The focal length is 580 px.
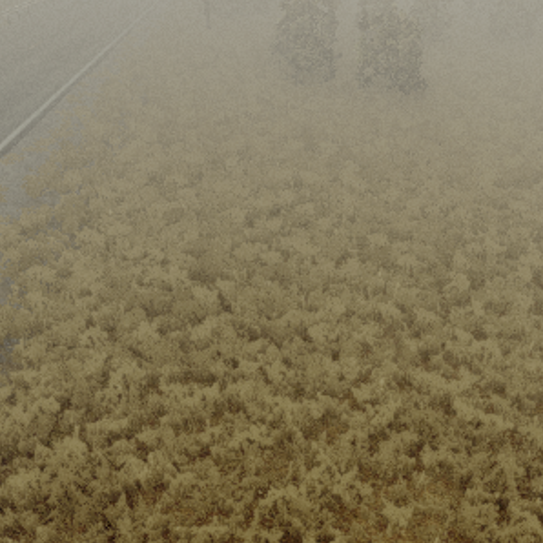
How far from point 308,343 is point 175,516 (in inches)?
161

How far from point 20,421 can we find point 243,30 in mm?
34799

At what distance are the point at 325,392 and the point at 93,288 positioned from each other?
551 centimetres

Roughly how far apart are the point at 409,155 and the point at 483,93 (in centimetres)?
811

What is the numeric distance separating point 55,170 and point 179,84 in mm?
9929

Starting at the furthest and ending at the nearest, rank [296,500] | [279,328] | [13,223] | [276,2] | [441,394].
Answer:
[276,2] → [13,223] → [279,328] → [441,394] → [296,500]

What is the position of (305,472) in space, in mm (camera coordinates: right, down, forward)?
(488, 2879, 7954)

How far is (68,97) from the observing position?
87.4ft

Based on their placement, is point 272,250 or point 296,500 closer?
point 296,500

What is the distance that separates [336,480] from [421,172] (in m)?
12.3

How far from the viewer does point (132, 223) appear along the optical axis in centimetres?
1600

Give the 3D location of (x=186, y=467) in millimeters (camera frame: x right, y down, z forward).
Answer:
(-1209, 2863, 8300)

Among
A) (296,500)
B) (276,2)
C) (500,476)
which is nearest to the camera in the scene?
(296,500)

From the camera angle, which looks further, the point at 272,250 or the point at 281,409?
the point at 272,250

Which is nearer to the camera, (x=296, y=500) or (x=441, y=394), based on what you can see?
(x=296, y=500)

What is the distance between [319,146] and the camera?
21051 millimetres

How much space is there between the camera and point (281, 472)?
327 inches

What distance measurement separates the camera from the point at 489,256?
532 inches

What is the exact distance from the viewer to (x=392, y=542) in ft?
23.3

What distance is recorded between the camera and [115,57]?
1348 inches

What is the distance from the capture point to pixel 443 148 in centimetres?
2006

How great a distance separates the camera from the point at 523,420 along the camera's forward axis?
28.6 feet
